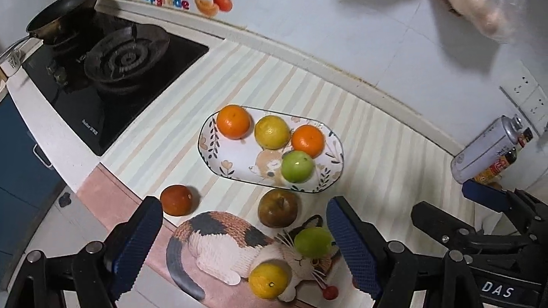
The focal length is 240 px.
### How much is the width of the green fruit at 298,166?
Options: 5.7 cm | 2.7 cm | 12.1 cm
5.7 cm

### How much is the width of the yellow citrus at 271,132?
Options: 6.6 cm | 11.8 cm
6.6 cm

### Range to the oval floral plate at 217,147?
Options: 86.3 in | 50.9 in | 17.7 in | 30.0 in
17.7 in

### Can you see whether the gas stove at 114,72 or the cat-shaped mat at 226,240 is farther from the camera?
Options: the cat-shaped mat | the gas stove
the gas stove

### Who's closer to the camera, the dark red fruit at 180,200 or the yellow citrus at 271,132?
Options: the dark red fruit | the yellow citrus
the dark red fruit

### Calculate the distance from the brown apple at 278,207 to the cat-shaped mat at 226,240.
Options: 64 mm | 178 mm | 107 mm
107 mm

